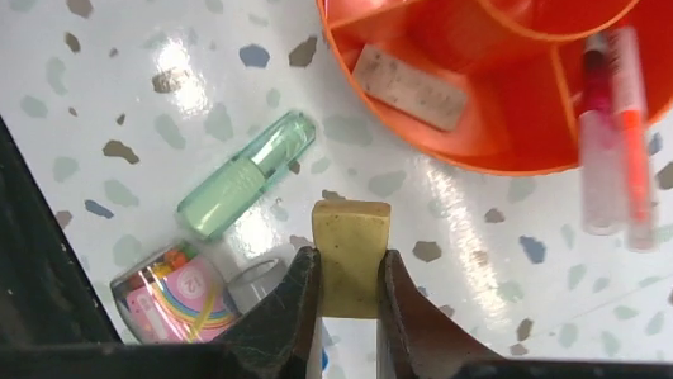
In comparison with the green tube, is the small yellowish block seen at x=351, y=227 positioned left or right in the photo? Right
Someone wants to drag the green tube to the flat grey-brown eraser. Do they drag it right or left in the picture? Right
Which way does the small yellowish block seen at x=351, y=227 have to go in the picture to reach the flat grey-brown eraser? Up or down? Up
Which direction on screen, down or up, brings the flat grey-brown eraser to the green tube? Down
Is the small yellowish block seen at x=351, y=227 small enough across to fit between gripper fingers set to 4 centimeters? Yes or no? Yes
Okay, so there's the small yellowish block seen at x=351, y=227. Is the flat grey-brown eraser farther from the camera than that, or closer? Farther
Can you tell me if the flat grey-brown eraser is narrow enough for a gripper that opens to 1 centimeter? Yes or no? No
